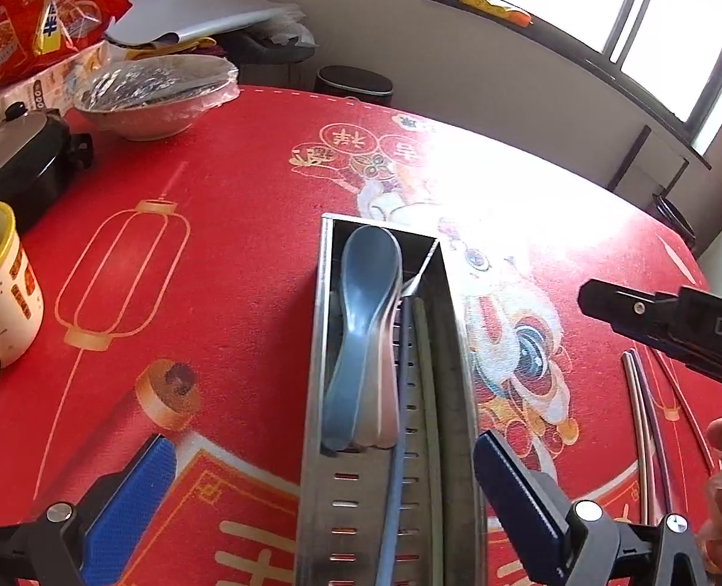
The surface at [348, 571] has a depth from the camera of 15.7 cm.
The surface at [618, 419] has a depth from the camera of 26.6 cm.
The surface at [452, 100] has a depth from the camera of 115.3 cm.
